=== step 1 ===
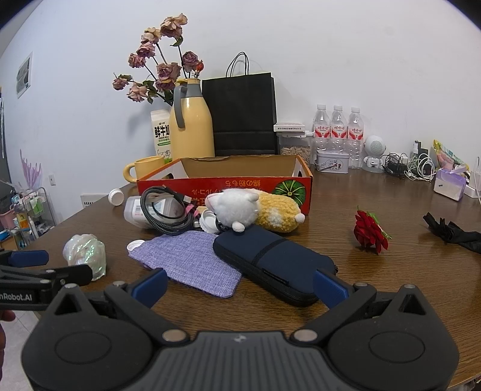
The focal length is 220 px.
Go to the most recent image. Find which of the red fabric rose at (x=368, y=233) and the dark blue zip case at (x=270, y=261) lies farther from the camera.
red fabric rose

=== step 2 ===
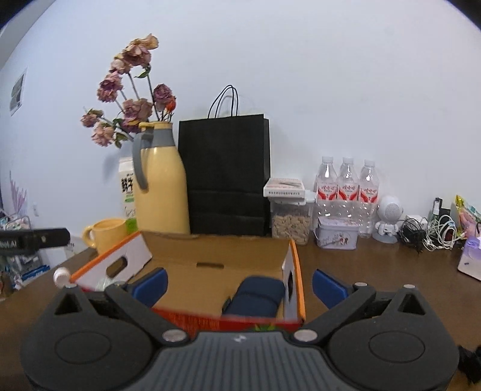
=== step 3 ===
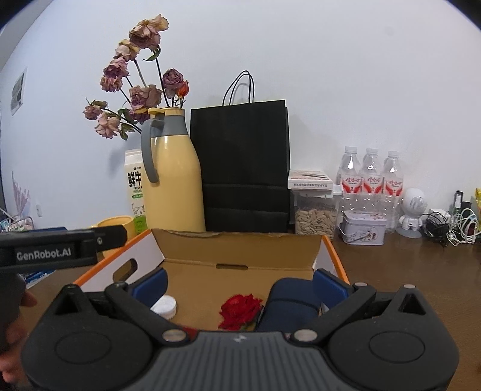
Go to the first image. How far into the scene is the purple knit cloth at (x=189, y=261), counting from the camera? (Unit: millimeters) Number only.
258

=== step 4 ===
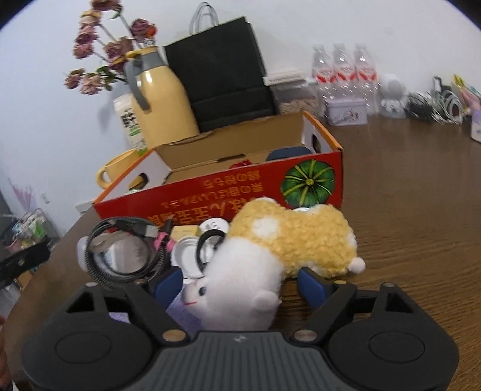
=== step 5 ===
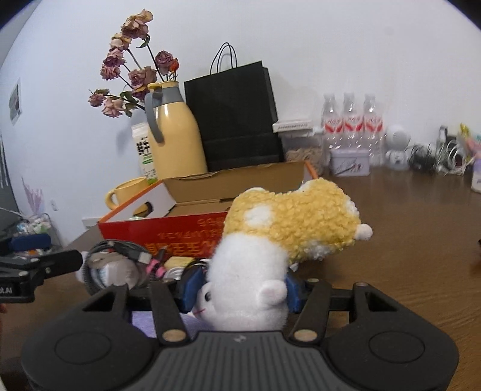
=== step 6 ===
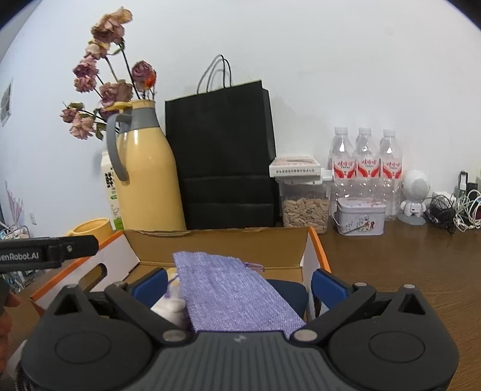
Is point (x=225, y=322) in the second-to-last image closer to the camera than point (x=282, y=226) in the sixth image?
Yep

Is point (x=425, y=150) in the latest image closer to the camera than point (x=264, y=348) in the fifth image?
Nope

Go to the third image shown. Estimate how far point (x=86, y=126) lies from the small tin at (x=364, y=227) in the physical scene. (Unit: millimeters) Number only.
1102

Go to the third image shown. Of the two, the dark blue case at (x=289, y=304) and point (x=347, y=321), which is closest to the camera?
point (x=347, y=321)

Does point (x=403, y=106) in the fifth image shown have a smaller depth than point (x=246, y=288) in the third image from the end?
Nope

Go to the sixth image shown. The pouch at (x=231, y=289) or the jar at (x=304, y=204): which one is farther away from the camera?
jar

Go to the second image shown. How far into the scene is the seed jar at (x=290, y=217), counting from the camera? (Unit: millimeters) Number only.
540

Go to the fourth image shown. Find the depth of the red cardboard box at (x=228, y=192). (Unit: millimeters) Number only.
237

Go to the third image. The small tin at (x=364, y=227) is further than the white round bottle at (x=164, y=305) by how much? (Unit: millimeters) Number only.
180

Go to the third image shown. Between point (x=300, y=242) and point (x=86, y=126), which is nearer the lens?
point (x=300, y=242)

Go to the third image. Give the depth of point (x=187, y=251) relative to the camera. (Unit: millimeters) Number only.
412

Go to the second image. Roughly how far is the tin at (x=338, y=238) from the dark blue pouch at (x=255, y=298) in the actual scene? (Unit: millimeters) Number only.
313

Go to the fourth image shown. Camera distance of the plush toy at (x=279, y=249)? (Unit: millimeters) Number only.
130

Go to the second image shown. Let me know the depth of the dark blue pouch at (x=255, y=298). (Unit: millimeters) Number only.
302

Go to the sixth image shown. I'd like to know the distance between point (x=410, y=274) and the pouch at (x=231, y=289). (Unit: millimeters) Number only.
280

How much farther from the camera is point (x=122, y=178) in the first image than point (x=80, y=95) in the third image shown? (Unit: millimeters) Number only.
329

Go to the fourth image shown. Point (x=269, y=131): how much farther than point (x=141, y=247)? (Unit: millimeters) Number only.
205

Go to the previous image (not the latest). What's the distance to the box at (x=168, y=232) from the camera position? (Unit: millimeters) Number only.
273

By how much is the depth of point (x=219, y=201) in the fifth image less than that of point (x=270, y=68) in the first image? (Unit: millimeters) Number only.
195

